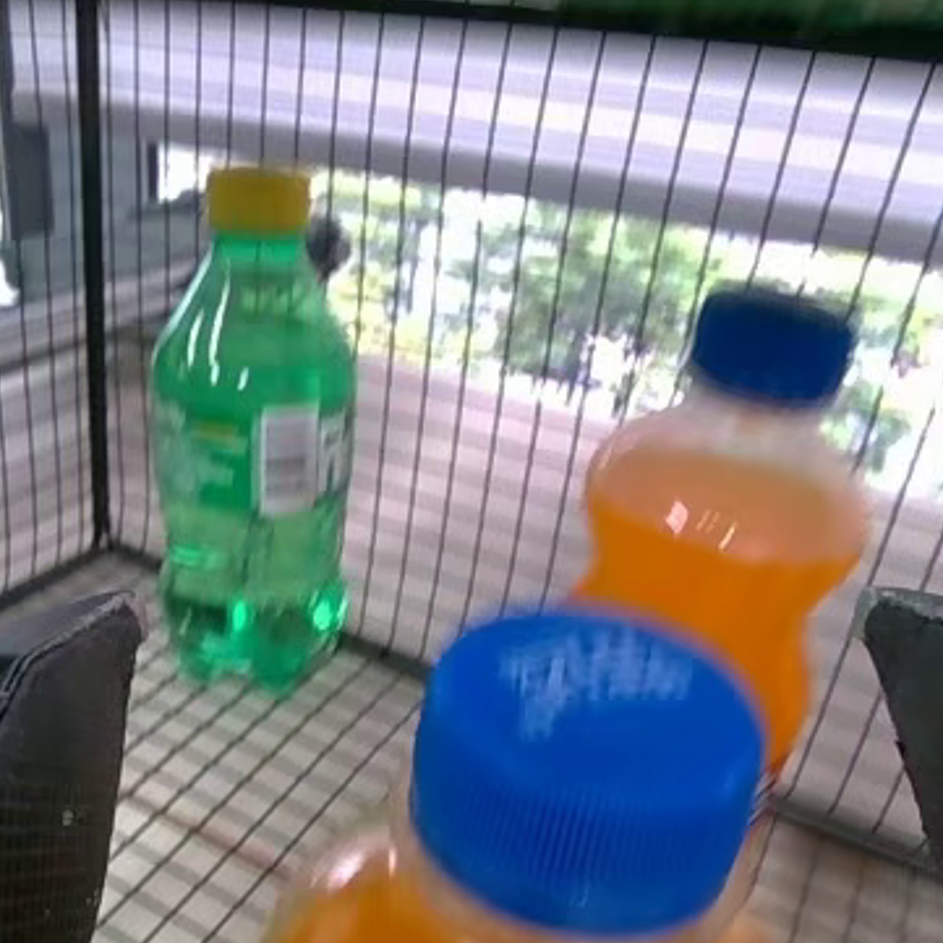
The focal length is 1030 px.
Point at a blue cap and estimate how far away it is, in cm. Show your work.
Pixel: (589, 771)
Edges: (415, 734), (751, 811)
Span in pixels = sqrt((751 - 415)**2 + (811 - 734)**2) = 345 px
Real span ~ 3.2 cm
Depth = focal length * real span / span in pixels = 1030 * 3.2 / 345 = 9.6 cm
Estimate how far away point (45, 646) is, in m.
0.081
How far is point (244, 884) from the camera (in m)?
0.278
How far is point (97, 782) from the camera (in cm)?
8.7
